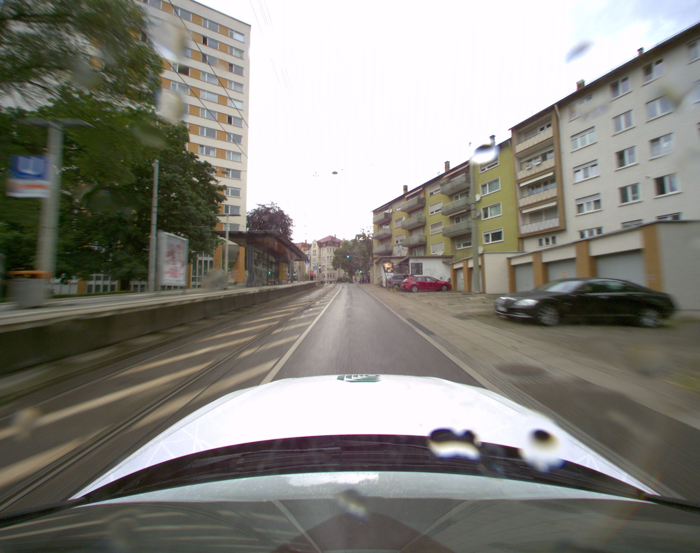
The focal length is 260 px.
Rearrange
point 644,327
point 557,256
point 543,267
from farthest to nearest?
point 543,267 → point 557,256 → point 644,327

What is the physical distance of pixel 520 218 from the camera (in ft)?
84.4

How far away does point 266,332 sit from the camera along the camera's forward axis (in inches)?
277

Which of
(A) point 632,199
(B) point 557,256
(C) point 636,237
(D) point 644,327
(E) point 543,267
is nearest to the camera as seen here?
(D) point 644,327

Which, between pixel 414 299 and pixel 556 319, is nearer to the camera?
pixel 556 319

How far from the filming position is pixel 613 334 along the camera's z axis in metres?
6.52

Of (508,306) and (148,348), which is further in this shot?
(508,306)

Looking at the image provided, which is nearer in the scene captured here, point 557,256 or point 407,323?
point 407,323

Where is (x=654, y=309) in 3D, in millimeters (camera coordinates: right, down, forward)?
(8946, 1025, 7812)

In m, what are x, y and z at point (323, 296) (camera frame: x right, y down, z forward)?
(-2.26, 1.56, 19.11)

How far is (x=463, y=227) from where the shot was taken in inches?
1202

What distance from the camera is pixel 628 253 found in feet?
38.3

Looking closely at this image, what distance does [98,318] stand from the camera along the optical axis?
535cm

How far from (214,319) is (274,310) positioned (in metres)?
3.14

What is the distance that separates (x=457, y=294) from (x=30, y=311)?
62.2 feet

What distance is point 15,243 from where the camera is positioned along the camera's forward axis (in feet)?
58.5

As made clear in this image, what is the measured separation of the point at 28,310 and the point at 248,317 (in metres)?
5.67

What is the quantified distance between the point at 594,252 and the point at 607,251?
657mm

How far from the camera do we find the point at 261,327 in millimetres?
7698

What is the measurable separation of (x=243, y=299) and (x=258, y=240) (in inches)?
271

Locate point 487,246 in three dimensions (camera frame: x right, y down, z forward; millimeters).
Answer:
(14842, -3135, 29245)

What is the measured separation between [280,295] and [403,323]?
12.6m

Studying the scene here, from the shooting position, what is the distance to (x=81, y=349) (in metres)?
4.88
